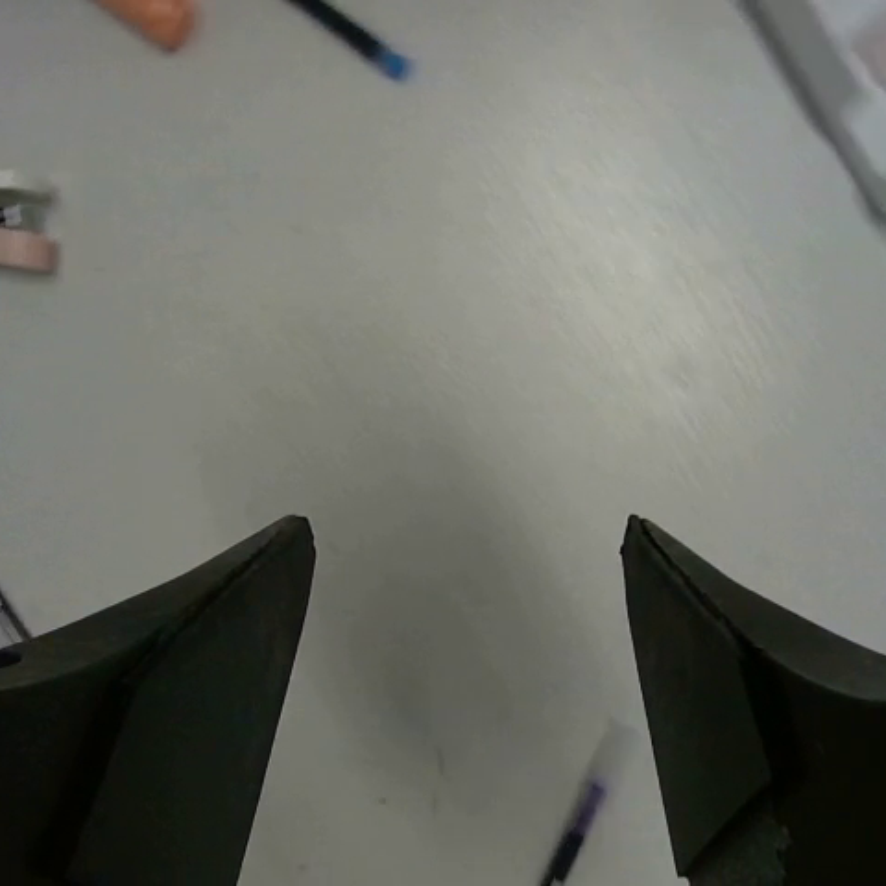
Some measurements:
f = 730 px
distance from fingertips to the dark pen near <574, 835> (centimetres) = 26.9
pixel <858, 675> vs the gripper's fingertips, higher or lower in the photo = lower
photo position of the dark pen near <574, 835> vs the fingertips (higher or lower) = lower
